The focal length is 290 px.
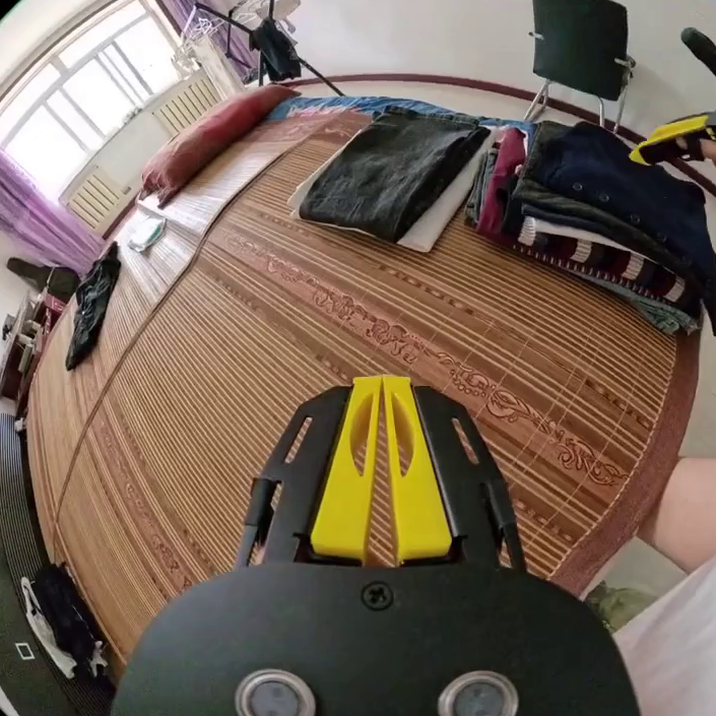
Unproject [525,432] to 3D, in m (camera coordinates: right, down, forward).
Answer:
(0.324, 0.140, 0.484)

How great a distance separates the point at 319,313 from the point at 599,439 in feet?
2.270

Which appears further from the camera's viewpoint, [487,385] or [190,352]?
[190,352]

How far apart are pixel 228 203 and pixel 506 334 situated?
44.51 inches

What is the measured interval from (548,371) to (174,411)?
1.005m

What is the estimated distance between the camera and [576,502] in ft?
1.321

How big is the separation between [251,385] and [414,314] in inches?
17.45

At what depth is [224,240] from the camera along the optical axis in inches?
37.32

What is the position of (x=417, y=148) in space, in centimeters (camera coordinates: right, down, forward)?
(17.1, -63.9, 73.5)

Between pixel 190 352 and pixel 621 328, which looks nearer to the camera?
pixel 621 328

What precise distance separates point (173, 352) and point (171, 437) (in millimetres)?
280

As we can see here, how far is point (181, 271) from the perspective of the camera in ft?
3.216

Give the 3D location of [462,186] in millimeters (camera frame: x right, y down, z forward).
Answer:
(285, -486, 696)

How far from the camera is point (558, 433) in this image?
0.461 metres

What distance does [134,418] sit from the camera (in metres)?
0.833

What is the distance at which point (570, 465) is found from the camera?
1.418ft

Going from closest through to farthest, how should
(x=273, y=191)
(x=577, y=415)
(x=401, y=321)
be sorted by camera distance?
(x=577, y=415)
(x=401, y=321)
(x=273, y=191)

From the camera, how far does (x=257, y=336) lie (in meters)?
0.752

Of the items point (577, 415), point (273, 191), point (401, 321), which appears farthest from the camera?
point (273, 191)

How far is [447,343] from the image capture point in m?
0.591

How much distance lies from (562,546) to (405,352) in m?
0.516

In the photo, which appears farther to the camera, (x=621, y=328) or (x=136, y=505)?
(x=136, y=505)

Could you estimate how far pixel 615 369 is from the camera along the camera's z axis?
45.3 cm
